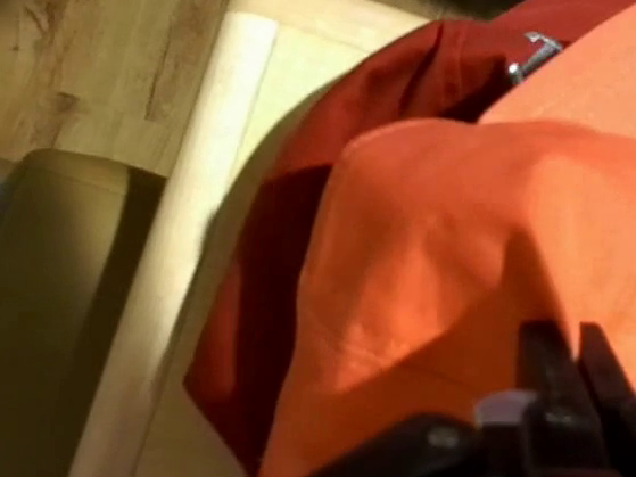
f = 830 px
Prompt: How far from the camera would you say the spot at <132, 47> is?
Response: around 111.4 cm

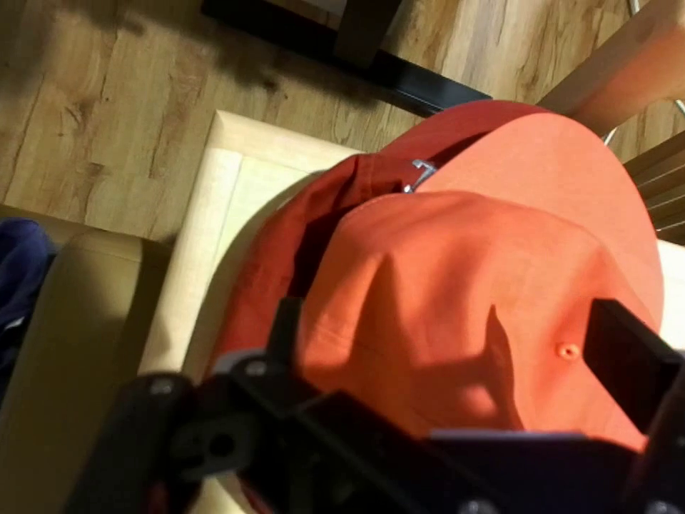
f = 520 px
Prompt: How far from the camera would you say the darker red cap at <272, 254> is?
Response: around 25.3 cm

